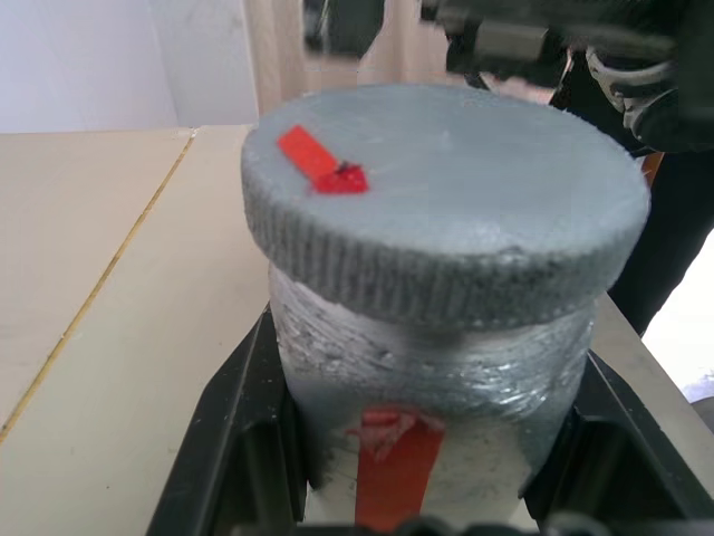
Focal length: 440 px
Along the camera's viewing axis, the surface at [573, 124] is 2.5 inches out.
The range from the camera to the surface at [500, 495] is 2.5 inches.
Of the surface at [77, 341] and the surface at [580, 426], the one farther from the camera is the surface at [77, 341].
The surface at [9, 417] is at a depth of 9.2 inches.
